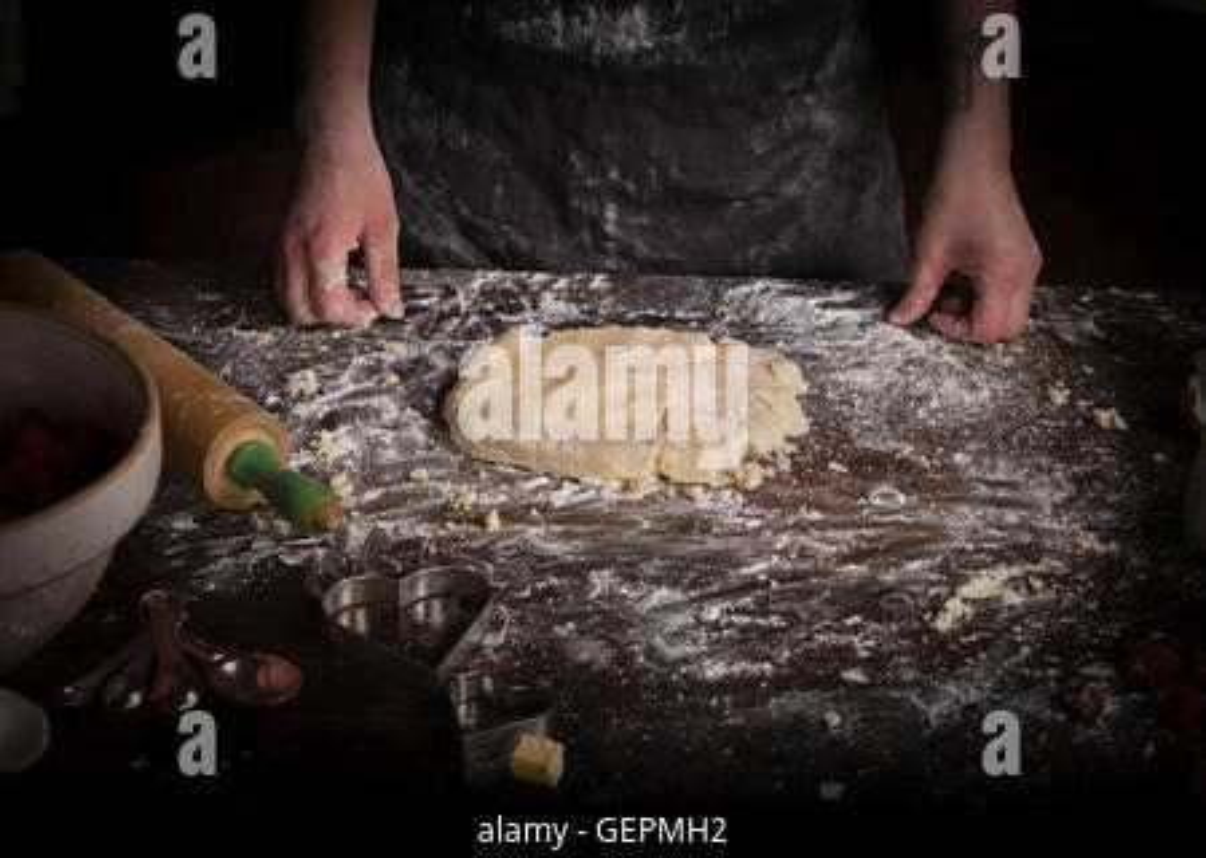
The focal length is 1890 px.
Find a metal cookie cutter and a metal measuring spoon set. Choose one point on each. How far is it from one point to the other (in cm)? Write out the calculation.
Metal cookie cutter: at (411, 620), depth ≈ 104.1 cm
Metal measuring spoon set: at (178, 668), depth ≈ 99.4 cm
Gap in the image plane ≈ 12.0 cm
Depth gap = 104.1 − 99.4 = 4.7 cm
Total distance = √(gap in the image plane² + depth gap²) = √(12.0² + 4.7²) = 12.9 cm
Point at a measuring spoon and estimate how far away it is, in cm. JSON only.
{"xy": [245, 674], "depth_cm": 99.4}
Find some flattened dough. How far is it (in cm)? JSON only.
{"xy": [631, 451], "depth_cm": 115.5}
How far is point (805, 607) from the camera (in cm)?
105.6
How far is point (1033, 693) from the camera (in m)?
0.999
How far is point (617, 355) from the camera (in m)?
1.221
